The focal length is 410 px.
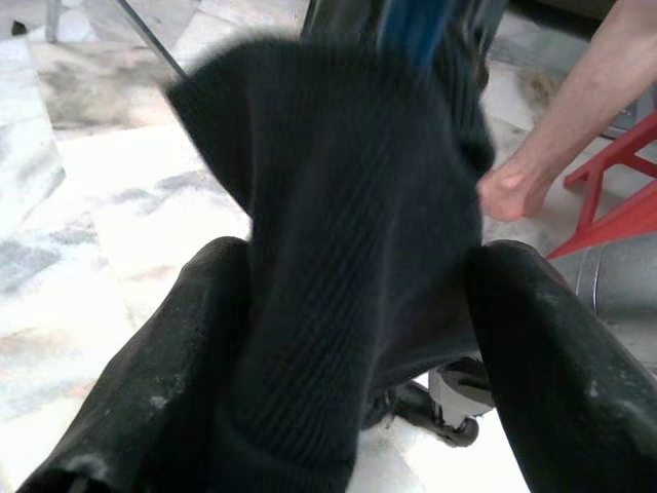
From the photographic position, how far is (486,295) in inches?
3.36

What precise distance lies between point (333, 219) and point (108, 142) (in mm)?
1043

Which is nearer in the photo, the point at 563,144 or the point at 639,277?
the point at 639,277

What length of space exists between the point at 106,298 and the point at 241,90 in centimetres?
82.9

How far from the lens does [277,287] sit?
0.204 ft

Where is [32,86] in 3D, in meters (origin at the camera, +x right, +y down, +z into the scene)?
(-0.721, -0.395, 0.987)

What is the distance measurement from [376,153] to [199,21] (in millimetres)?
1310

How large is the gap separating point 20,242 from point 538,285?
0.979 m

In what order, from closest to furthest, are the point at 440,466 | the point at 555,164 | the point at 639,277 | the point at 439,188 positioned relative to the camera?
the point at 439,188 < the point at 639,277 < the point at 440,466 < the point at 555,164

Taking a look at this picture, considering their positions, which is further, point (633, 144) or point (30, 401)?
point (633, 144)

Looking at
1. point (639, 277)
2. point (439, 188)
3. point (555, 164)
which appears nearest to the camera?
point (439, 188)

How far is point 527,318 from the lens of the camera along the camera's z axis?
0.070 meters

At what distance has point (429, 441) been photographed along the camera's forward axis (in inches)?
27.35

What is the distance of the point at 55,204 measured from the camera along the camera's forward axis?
853 mm

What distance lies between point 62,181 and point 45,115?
0.202m

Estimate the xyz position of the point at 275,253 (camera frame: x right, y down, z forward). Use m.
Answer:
(-0.009, 0.001, 0.067)

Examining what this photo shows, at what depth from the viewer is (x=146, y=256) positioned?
82.6cm

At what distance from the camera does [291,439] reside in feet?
0.189

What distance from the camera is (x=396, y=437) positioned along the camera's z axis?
69.5cm

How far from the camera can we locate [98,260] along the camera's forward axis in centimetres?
80.8

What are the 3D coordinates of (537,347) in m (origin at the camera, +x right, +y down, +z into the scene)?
(0.034, 0.016, 0.066)

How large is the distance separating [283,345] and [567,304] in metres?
0.046

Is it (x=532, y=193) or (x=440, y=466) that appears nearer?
(x=440, y=466)
